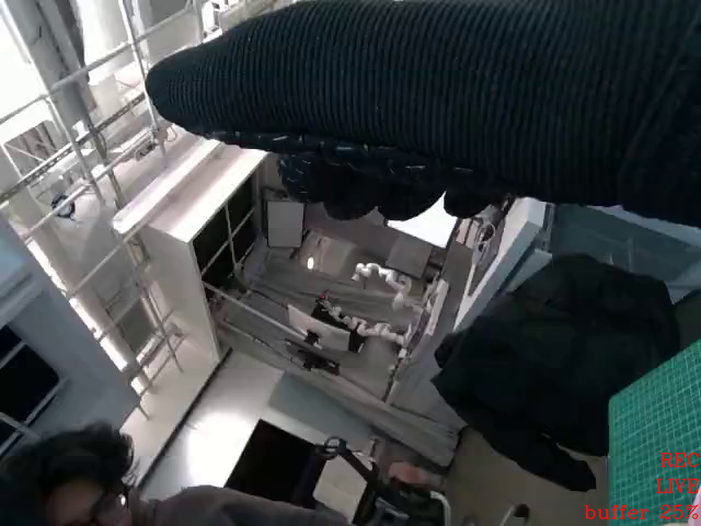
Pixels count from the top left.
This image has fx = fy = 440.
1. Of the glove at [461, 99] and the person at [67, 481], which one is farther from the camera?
The person.
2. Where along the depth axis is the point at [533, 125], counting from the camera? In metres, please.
Roughly 0.061 metres.
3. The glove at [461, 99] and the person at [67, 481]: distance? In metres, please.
Roughly 0.867 metres.
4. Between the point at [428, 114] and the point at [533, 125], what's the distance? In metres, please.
Roughly 0.015 metres.
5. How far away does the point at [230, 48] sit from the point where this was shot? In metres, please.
Roughly 0.076 metres.
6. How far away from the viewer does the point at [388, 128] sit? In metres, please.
Roughly 0.069 metres.
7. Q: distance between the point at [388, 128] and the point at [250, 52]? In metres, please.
Roughly 0.028 metres.
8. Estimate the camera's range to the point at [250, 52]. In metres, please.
Roughly 0.074 metres.
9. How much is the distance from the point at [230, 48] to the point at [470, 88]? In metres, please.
Roughly 0.042 metres.
